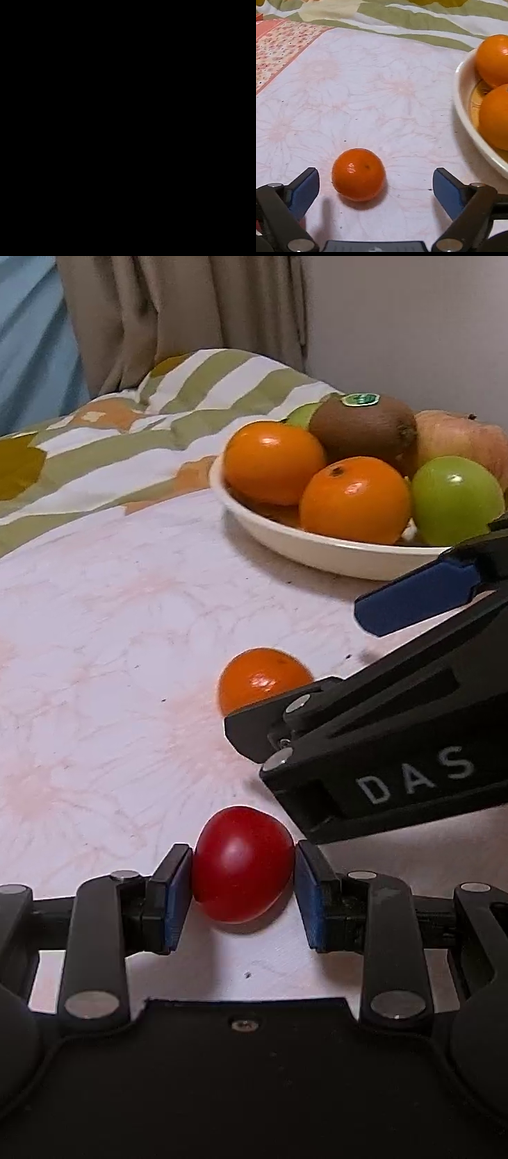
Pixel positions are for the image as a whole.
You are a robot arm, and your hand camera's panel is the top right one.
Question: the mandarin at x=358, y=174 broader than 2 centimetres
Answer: yes

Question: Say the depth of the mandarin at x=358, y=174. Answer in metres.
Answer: approximately 0.161 metres

